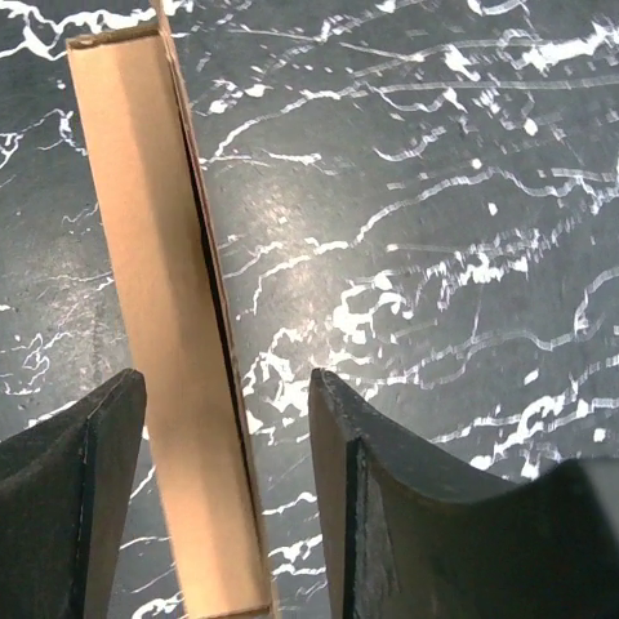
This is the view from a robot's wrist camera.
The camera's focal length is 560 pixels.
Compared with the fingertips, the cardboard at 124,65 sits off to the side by one inch left.
